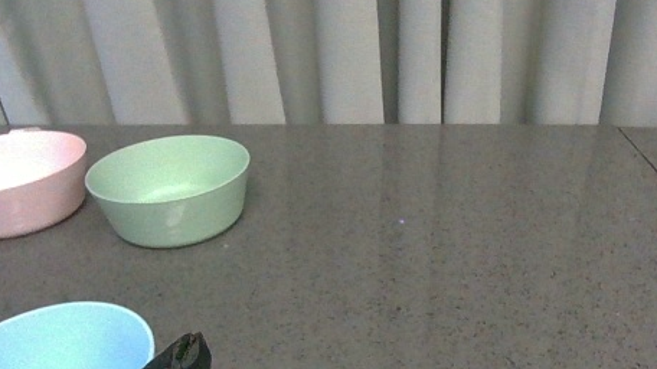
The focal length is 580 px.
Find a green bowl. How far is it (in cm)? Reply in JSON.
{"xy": [152, 190], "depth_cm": 47.8}
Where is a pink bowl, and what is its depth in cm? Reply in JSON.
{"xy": [33, 193], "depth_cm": 41.3}
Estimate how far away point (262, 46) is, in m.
0.602
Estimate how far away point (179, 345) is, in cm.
9.1
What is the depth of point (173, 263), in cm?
39.8
